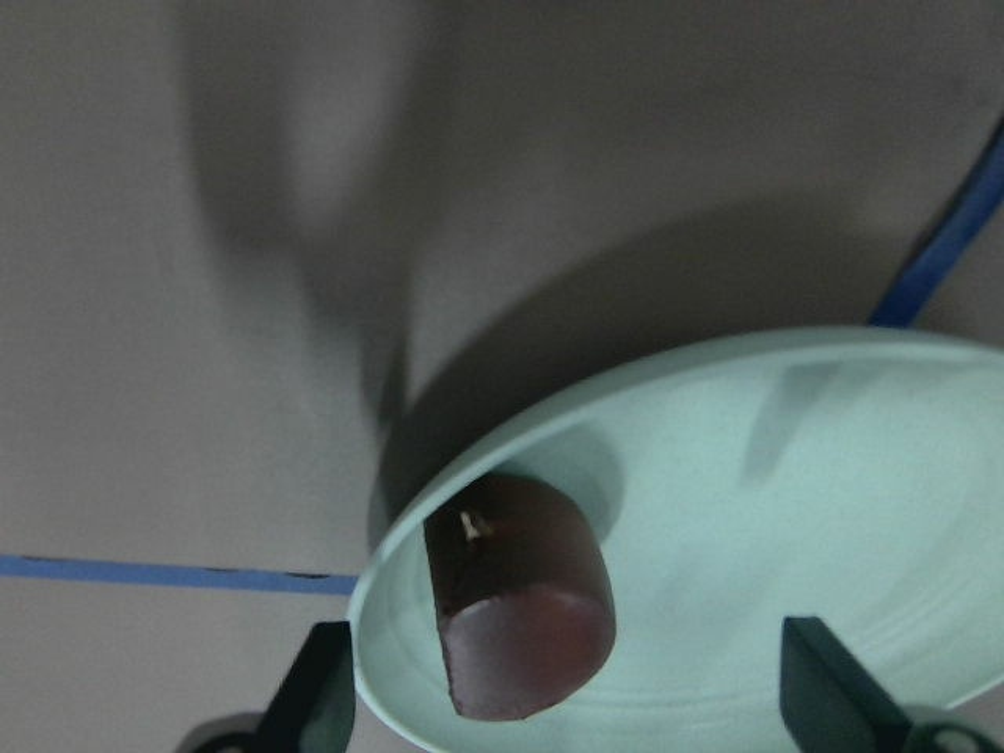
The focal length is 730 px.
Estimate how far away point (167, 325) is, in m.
0.142
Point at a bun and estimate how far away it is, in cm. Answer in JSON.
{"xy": [520, 604], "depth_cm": 14.4}
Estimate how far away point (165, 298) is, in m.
0.138
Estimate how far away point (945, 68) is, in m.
0.119
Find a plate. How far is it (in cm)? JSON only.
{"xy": [785, 518], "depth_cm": 19.3}
